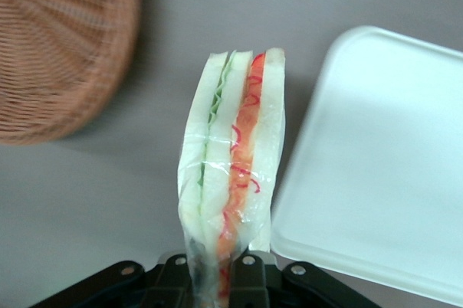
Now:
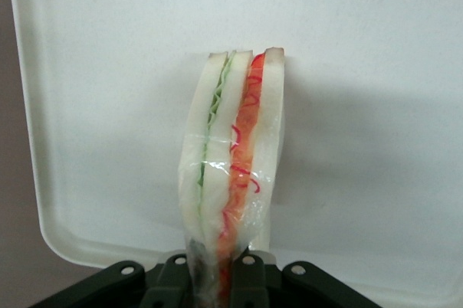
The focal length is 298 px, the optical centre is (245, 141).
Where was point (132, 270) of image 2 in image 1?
on the gripper
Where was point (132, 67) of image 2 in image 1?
[378, 131]
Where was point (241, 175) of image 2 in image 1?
moved
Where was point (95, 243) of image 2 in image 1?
[295, 244]
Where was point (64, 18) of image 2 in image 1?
[344, 93]
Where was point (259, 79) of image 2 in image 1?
moved
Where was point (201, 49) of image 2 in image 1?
[433, 126]
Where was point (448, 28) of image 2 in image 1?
out of view
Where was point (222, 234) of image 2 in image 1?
moved
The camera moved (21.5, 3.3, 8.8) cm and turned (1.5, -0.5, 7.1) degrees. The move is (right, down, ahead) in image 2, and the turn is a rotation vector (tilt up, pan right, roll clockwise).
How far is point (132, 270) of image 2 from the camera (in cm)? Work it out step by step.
In image 1: it moves with the camera, so can't triangulate
Estimated depth ≈ 10.9 cm
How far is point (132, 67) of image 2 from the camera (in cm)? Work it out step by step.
In image 1: (378, 131)
Lens distortion: small
Corrected for the turn = (378, 131) rotated by (-1.5, 0.5, -7.1) degrees = (379, 122)
Disparity in x = 379 - 132 = 247 px
Pixels from centre = 379 - 245 = 134 px
Depth = (focal length · move right - pixels from centre · move ahead) / disparity = (298 · 21.5 - 134 · 8.8) / 247 = (6407 - 1179.2) / 247 = 5227.8 / 247 = 21.2 cm
